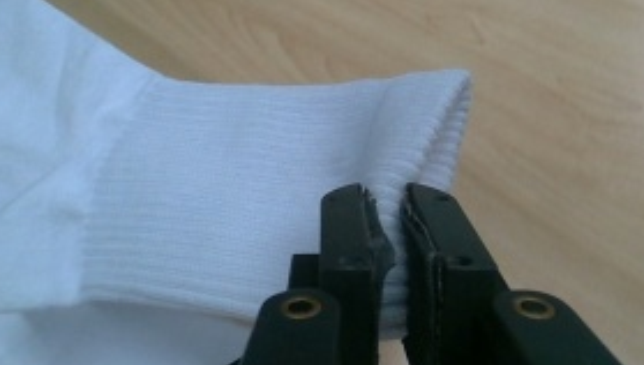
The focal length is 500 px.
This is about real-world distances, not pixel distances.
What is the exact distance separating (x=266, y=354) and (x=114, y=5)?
26.9cm

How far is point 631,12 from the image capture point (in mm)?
237

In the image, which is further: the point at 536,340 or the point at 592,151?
the point at 592,151

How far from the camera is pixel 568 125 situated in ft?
0.681

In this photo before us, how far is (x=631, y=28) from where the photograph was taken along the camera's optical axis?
23.2 cm

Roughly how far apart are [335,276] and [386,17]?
205mm

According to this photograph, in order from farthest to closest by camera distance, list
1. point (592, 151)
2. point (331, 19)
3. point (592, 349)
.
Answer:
point (331, 19) → point (592, 151) → point (592, 349)

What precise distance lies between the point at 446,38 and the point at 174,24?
13.9cm

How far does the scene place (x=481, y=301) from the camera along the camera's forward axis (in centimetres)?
7.3

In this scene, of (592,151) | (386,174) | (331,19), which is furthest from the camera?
(331,19)

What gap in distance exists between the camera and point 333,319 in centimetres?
6.7

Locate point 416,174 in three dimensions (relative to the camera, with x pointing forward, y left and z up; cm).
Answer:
(11.2, -2.1, 0.2)

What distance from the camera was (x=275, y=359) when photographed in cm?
6.0

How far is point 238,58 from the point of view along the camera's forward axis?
0.248 m

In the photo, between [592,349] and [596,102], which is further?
[596,102]

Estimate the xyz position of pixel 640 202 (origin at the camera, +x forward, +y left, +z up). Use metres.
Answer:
(0.186, -0.122, -0.008)

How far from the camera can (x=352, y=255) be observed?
0.254 feet

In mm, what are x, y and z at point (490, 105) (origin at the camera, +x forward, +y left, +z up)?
(217, -74, 34)

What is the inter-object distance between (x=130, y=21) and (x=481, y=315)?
25.5cm

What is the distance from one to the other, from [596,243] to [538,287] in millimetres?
29

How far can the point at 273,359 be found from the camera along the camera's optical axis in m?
0.060

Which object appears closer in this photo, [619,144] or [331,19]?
[619,144]
